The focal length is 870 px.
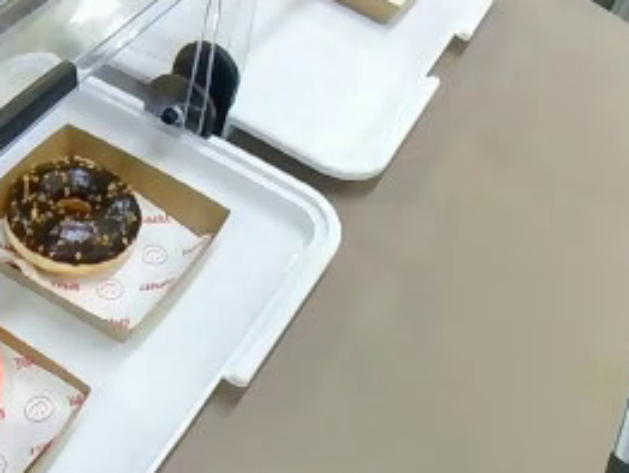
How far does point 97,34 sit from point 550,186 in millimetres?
476

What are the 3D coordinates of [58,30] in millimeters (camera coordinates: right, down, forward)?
(-130, -112, 438)

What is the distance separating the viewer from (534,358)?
2.117 ft

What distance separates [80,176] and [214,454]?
21.5 cm

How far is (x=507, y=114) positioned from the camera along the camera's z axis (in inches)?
32.91

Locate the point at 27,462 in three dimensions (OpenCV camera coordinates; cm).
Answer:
(-16.4, 12.8, 46.8)

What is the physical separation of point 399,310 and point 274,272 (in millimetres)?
98

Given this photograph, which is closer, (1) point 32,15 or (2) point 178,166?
(1) point 32,15

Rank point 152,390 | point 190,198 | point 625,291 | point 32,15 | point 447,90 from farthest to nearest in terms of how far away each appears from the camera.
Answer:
point 447,90 → point 625,291 → point 190,198 → point 152,390 → point 32,15

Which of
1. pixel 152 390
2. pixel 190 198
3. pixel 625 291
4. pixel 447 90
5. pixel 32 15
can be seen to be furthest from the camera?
pixel 447 90

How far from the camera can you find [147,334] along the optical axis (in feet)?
1.802

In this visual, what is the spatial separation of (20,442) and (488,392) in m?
0.327

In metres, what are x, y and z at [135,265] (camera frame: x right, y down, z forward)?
(-0.119, 0.018, 0.571)

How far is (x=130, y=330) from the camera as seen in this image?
528 mm

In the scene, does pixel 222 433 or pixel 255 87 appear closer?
pixel 222 433

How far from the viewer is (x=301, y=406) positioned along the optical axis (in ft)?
1.831

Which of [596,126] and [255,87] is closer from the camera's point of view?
[255,87]

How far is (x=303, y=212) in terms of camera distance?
639 mm

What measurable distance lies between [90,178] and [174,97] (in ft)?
0.306

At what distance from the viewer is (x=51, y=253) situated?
0.544 meters

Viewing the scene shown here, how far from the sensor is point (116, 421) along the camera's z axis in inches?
19.84

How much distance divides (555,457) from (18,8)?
18.28 inches

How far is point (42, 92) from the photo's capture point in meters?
0.392
